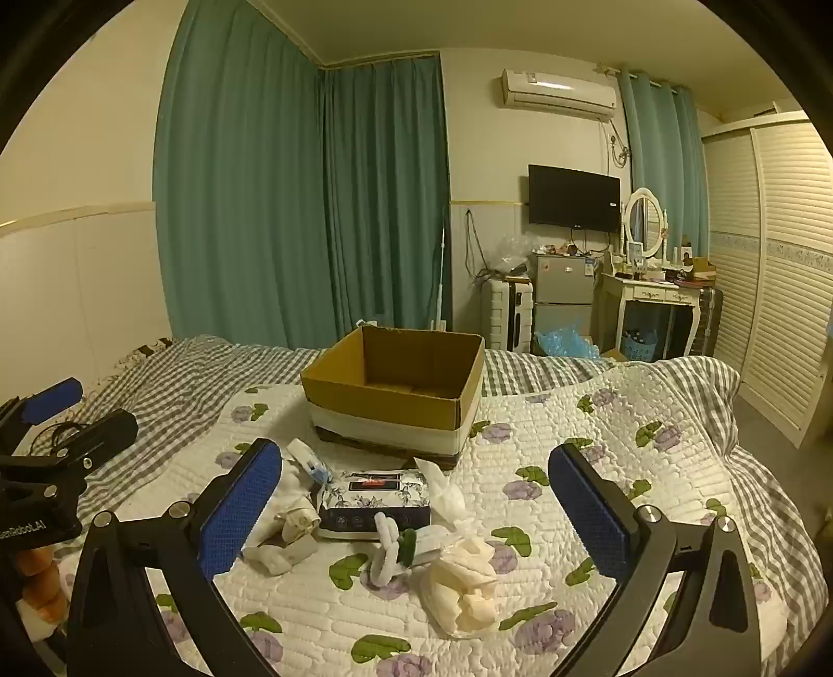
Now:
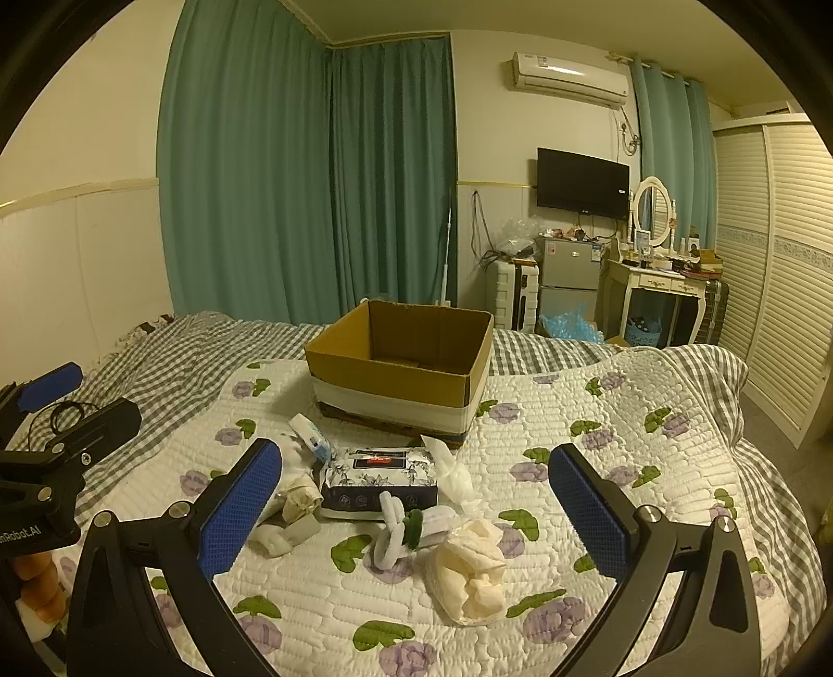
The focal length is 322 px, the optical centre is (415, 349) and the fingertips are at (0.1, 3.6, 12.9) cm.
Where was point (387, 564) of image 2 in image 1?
[383, 581]
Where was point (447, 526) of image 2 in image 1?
[439, 545]
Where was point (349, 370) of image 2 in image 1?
[344, 395]
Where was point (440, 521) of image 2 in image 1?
[433, 539]
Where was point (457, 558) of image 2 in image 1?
[450, 575]
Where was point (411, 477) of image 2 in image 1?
[404, 498]
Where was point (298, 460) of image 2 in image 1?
[296, 482]
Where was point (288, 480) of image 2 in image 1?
[287, 503]
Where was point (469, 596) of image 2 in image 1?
[463, 610]
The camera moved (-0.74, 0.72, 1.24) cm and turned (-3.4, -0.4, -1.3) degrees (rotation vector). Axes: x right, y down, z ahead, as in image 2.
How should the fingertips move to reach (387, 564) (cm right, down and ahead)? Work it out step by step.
Match in image 1: (383, 581)
Lens distortion: too large to triangulate
Depth by eye ~ 22.2 cm
Right of the camera ~ -2.3 cm
Down from the camera ~ 17.8 cm
From the fingertips = (right, down, depth) - fingertips = (-2.3, 17.8, 22.2) - (0.1, 3.6, 12.9) = (-2.4, 14.2, 9.3) cm
If I closed now, would that point be between the fingertips? no
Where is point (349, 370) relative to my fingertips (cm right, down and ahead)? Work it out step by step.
Match in image 1: (344, 395)
Lens distortion: small
Without the rotation = (344, 395) rotated by (3.4, 0.4, 1.3) degrees = (346, 374)
Disparity in y = 374 - 370 = 4 px, too small to triangulate
Depth by eye ~ 38.1 cm
Right of the camera = (x - centre x) * depth / focal length = (349 - 415) * 38.1 / 322 = -7.8 cm
Down from the camera = (y - centre y) * depth / focal length = (370 - 349) * 38.1 / 322 = 2.5 cm
From the fingertips = (right, down, depth) - fingertips = (-7.8, 2.5, 38.1) - (0.1, 3.6, 12.9) = (-7.9, -1.1, 25.2) cm
If I closed now, would that point be between the fingertips? no
